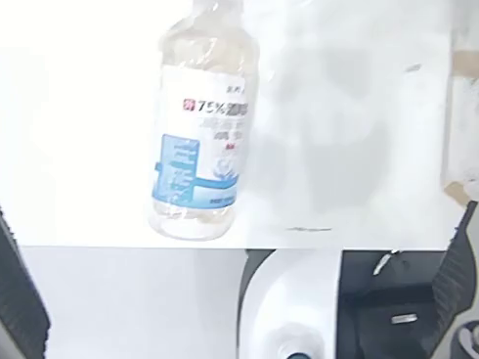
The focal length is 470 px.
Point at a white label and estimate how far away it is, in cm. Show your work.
Position in the image: (202, 110)
Edges: (191, 208), (208, 71)
Apparent size = sqrt((208 - 191)^2 + (208 - 71)^2) = 138 px
Actual size ≈ 9.0 cm
Depth = focal length * actual size / apparent size = 470 * 9.0 / 138 = 30.7 cm
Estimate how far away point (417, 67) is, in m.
0.35
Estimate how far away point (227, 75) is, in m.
0.30
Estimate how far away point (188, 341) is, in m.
1.14
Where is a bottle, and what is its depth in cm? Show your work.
Position in the image: (207, 49)
Edges: (158, 101), (252, 106)
Apparent size = sqrt((252 - 158)^2 + (106 - 101)^2) = 94 px
Actual size ≈ 6.2 cm
Depth = focal length * actual size / apparent size = 470 * 6.2 / 94 = 31.0 cm
